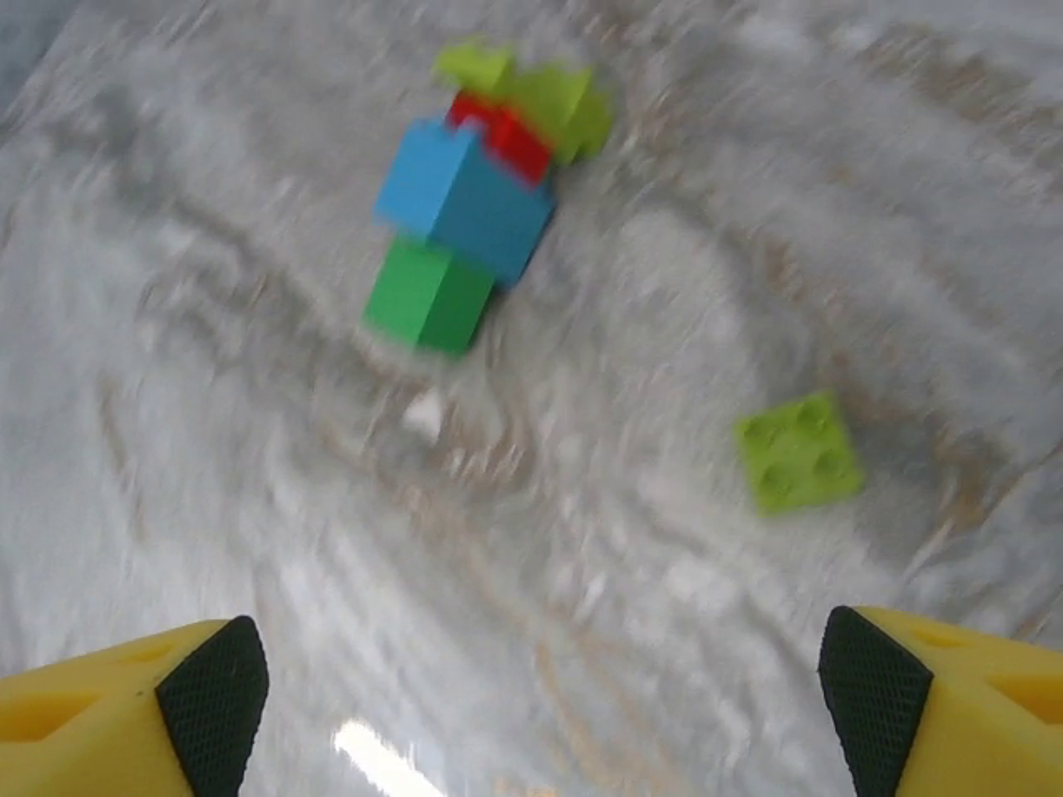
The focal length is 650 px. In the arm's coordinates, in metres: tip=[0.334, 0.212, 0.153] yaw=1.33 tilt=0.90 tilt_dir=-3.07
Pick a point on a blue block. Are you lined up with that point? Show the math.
Blue block: pixel (465, 191)
Going straight down, the gripper lands at: (694, 657)
Error right in the picture ≈ -0.054 m
Error up in the picture ≈ 0.157 m
Picture right, in the arm's axes = (cos(yaw), sin(yaw)) = (cos(1.33), sin(1.33)) = (0.238, 0.971)
Picture up, in the arm's axes = (-sin(yaw), cos(yaw)) = (-0.971, 0.238)
Move = error right × picture right + error up × picture up = -0.054 × (0.238, 0.971) + 0.157 × (-0.971, 0.238) = (-0.165, -0.015) m
Target = tip + move = (0.334, 0.212) + (-0.165, -0.015) = (0.169, 0.197) m
Length of the move = √((-0.165)² + (-0.015)²) = 0.166 m
Lined up (within 0.02 m)? 0.166 ≥ 0.02, so no
